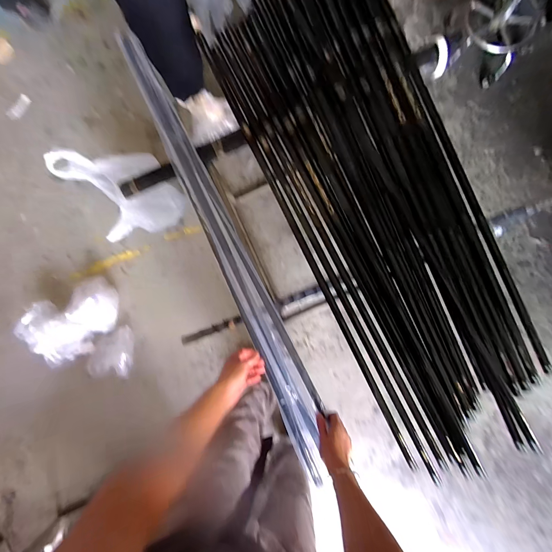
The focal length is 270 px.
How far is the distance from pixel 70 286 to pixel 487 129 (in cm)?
199.3

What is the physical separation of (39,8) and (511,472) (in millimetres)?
2824

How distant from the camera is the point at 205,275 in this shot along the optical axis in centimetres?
118.1

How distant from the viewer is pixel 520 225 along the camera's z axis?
3.674 feet

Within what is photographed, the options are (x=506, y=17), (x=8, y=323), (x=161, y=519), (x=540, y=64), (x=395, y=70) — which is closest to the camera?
(x=161, y=519)

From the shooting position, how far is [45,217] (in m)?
1.272

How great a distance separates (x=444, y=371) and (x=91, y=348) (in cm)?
135.8

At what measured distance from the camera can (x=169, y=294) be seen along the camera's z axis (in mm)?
1216

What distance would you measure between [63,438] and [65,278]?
2.354 feet

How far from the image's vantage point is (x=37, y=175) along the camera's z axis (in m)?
1.258

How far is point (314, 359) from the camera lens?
3.868ft

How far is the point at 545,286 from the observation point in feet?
3.668

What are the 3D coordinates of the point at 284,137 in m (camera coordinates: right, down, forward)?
(0.021, -0.348, 0.679)

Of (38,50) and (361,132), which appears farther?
(38,50)

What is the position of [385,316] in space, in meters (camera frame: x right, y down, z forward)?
(0.262, 0.097, 0.645)

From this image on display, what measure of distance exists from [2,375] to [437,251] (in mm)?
1805

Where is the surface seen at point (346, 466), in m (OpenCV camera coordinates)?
(0.137, 0.372, 0.527)

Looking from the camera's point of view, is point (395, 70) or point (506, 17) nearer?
point (395, 70)

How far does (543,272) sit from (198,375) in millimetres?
1514

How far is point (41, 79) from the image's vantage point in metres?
1.303

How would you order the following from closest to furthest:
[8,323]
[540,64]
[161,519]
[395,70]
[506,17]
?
[161,519] → [395,70] → [506,17] → [540,64] → [8,323]

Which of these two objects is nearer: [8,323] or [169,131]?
[169,131]

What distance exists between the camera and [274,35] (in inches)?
27.60
